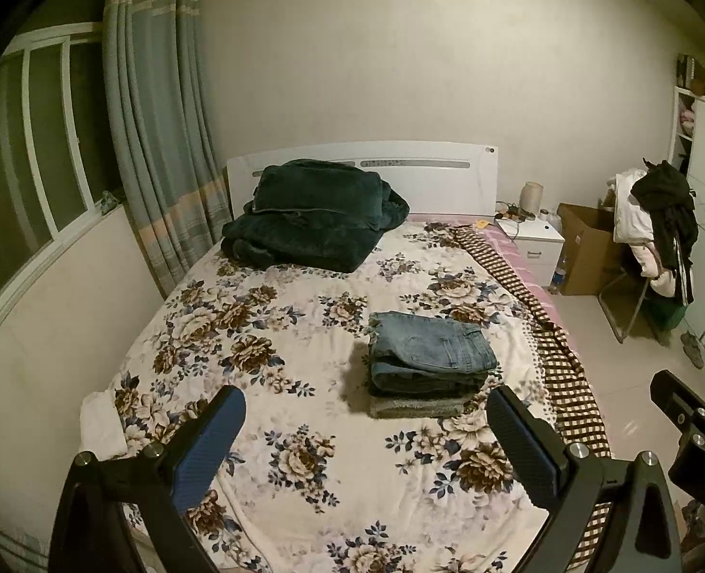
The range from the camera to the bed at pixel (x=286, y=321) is 1144 mm.
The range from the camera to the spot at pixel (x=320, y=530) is 533 mm.
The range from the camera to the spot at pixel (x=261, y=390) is 885 mm.
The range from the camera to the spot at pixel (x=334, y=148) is 1858 mm.
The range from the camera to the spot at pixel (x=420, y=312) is 1146 mm.
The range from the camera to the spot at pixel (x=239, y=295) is 1296 mm.
